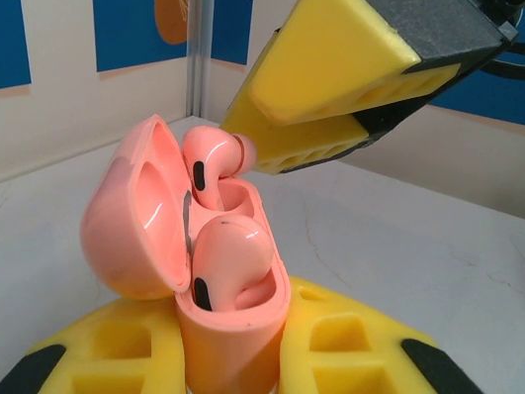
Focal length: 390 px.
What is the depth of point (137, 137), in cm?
8.4
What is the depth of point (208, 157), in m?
0.100
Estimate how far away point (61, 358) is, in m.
0.063
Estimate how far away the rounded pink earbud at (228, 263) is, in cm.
7.9
